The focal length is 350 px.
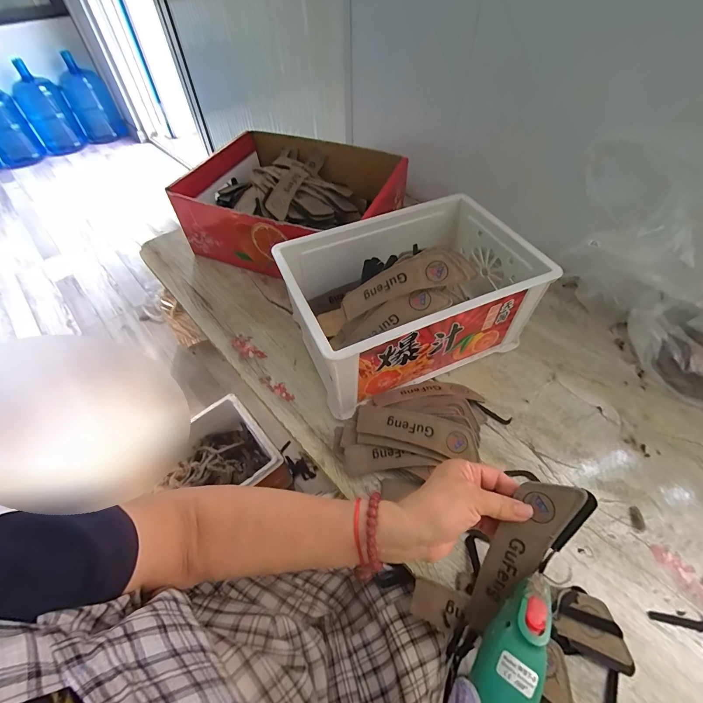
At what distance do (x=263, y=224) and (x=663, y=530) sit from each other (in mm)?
697

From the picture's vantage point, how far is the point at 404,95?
3.258 feet

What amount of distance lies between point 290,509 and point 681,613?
41.8 cm

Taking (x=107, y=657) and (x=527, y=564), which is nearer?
(x=107, y=657)

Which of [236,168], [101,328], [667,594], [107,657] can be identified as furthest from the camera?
[101,328]

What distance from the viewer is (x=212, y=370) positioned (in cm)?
121.0

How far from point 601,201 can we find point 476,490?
21.41 inches

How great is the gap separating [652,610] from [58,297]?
2325mm

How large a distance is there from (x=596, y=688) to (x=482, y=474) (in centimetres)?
22.6

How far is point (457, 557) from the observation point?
15.41 inches

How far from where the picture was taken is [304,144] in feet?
2.581

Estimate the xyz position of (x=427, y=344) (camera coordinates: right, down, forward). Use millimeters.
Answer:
(102, -10, 463)

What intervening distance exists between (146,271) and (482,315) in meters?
1.832

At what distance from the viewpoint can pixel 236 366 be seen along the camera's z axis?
56.6 cm

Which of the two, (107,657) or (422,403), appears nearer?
(107,657)

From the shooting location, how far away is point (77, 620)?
19.7 centimetres

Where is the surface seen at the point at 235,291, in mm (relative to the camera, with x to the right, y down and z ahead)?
(-223, -115, 662)

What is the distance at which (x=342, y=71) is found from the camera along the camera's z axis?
0.864 m

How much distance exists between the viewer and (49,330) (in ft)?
5.191

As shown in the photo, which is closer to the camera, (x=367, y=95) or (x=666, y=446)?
(x=666, y=446)

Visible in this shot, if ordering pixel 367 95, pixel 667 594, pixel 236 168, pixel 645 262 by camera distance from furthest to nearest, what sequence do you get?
pixel 367 95 > pixel 236 168 > pixel 645 262 > pixel 667 594

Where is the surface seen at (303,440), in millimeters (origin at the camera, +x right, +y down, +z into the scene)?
(-68, 126, 487)

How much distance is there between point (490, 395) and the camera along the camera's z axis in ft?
1.719
